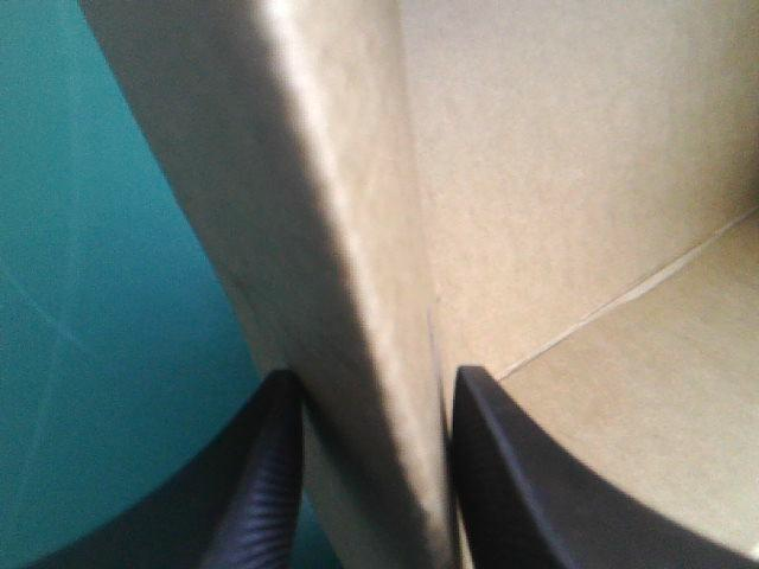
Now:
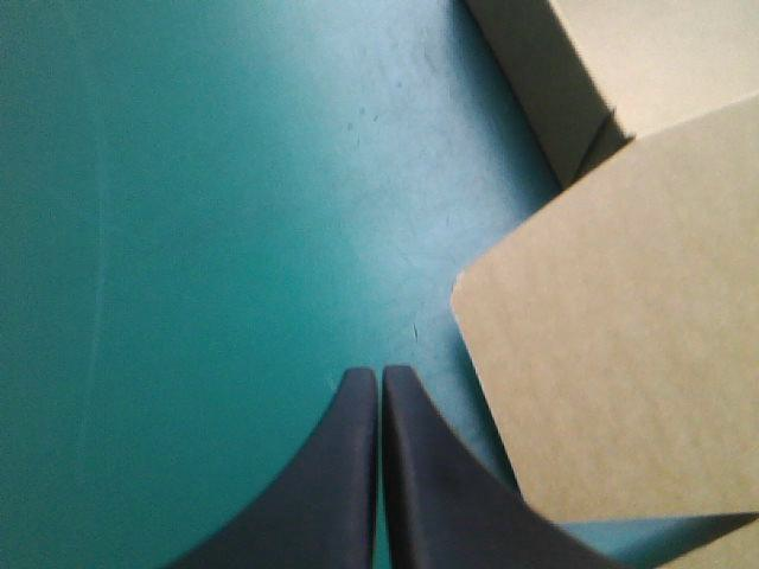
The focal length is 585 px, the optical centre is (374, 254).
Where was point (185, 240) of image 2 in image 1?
[137, 388]
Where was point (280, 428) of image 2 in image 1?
out of view
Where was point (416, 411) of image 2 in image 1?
on the gripper
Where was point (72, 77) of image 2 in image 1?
[38, 145]
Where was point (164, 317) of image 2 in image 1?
[94, 473]
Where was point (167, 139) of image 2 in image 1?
[141, 260]
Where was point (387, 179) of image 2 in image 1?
hidden
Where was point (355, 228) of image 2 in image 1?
hidden
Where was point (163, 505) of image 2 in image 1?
out of view
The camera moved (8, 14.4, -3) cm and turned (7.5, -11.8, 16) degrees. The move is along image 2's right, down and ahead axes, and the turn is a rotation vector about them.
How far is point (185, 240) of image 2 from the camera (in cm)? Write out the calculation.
In image 1: (137, 388)
Lens distortion: small
With the camera's turn undone = (137, 388) rotated by (-7.5, 11.8, -16) degrees = (315, 505)
Parallax in y = 505 - 240 = 265 px
Pixels from centre = 505 - 254 = 251 px
Depth = (focal length · move down - pixels from centre · move ahead) / parallax = (585 · 14.4 - 251 · (-3)) / 265 = (8424 - (-753)) / 265 = 9177 / 265 = 34.6 cm
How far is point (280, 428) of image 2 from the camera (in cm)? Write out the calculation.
In image 1: out of view, so can't triangulate
Depth ≈ 31.1 cm
